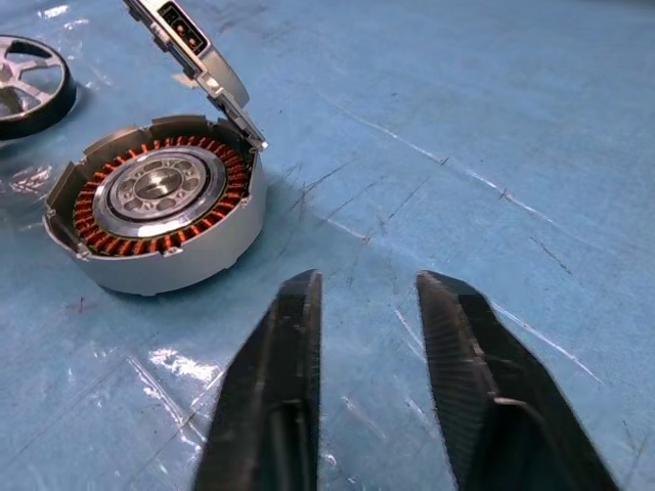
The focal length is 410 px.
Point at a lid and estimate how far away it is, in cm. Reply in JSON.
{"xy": [178, 36], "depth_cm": 14.0}
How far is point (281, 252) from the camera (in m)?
0.19
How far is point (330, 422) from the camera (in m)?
0.14
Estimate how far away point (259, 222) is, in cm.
17.8
